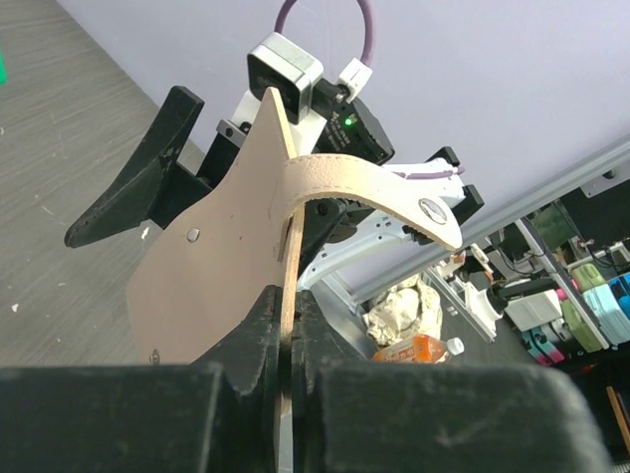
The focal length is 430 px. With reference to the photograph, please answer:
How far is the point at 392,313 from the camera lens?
1.022 meters

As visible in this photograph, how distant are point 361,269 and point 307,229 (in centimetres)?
77.5

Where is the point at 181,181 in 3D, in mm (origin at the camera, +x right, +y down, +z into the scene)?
(-93, -38, 295)

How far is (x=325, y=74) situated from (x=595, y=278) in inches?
175.99

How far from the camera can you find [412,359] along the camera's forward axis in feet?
2.861

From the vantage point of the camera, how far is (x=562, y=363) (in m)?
4.463

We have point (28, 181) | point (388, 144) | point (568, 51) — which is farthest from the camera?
point (568, 51)

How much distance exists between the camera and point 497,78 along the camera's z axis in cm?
74.2

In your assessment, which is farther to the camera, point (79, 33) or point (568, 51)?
point (79, 33)

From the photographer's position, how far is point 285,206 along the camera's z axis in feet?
0.436

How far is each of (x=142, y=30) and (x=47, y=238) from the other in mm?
491

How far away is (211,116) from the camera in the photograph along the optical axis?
0.891 metres

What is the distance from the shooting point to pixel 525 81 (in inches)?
28.98

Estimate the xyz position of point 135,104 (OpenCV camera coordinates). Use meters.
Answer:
(-0.356, -0.262, 0.832)

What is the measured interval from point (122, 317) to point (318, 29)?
581 millimetres

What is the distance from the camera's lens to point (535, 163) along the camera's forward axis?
0.800m

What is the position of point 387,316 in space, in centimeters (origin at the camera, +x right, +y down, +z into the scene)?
(16.9, 18.8, 102.3)

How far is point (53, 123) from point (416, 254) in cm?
74.3

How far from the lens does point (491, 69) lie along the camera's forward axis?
737mm

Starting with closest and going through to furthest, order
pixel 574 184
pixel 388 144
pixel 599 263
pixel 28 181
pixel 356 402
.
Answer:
pixel 356 402
pixel 388 144
pixel 28 181
pixel 574 184
pixel 599 263

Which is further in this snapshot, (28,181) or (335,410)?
(28,181)

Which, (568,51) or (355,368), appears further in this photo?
(568,51)

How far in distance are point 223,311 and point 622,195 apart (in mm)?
991
